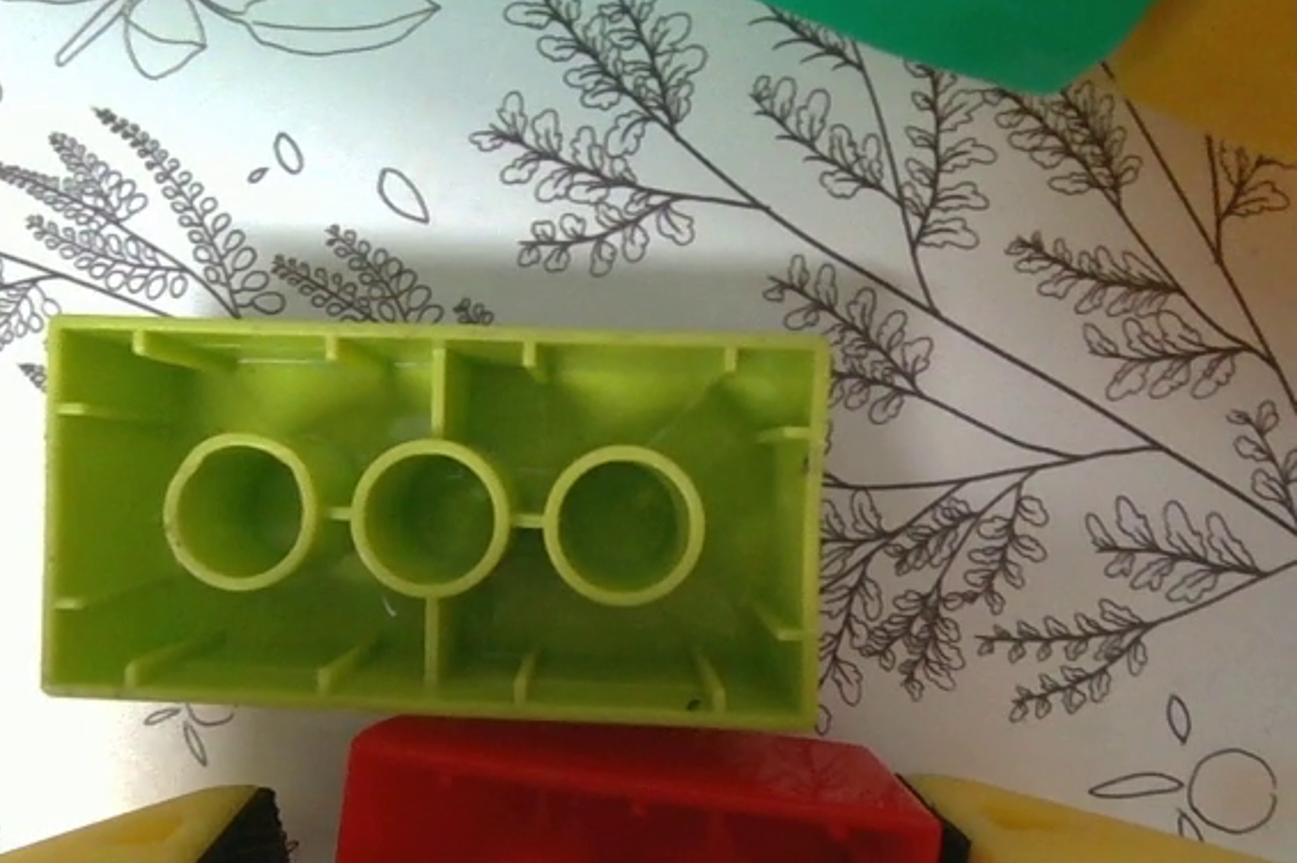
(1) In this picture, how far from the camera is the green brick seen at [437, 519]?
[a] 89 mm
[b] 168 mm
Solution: a
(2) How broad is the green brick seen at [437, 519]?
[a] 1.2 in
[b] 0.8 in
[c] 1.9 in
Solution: a
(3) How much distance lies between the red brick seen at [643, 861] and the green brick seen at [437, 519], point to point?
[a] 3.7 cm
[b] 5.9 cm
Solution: a
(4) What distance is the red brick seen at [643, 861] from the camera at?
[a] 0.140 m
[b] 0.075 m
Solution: b
